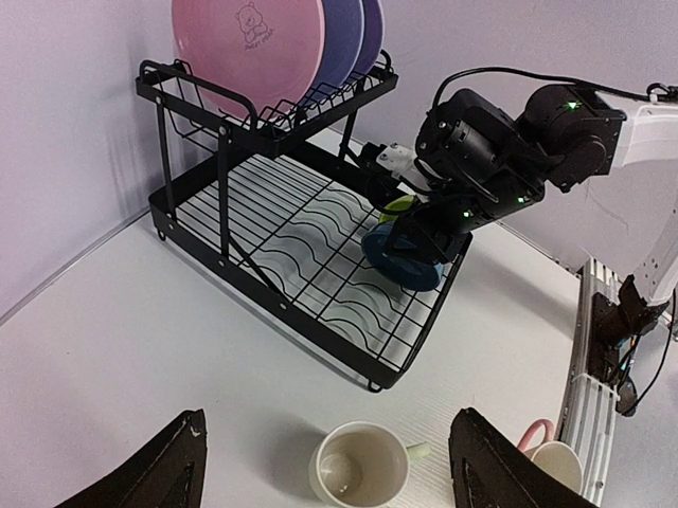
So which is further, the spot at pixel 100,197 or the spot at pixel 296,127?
the spot at pixel 100,197
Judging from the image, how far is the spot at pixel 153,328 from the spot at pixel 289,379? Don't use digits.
seven inches
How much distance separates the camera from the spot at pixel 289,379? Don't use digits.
sixteen inches
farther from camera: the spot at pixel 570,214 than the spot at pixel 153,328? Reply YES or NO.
YES
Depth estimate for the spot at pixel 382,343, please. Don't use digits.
seventeen inches
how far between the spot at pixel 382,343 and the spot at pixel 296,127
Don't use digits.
eleven inches
